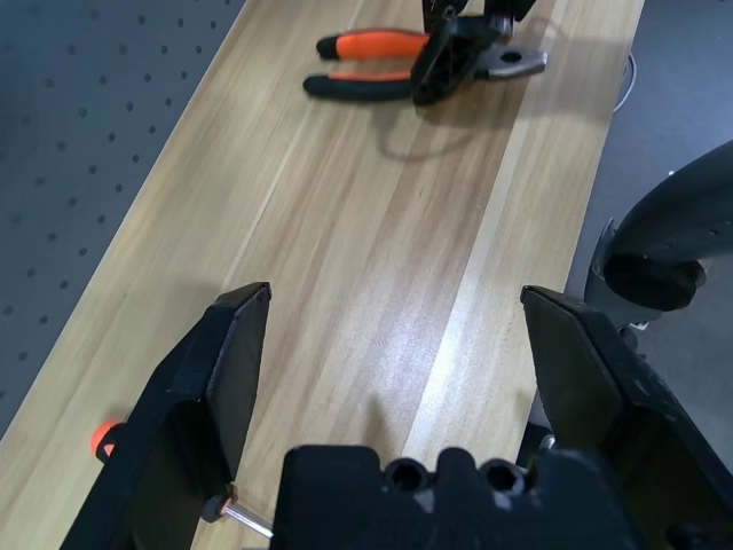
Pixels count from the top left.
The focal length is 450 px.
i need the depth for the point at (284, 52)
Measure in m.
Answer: 0.335 m
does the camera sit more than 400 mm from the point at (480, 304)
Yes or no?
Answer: No
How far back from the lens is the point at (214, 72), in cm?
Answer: 34.3 cm
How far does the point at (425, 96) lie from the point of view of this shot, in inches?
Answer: 11.3 in
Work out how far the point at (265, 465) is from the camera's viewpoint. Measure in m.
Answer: 0.240 m
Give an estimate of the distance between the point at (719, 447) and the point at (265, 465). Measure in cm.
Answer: 76.4 cm
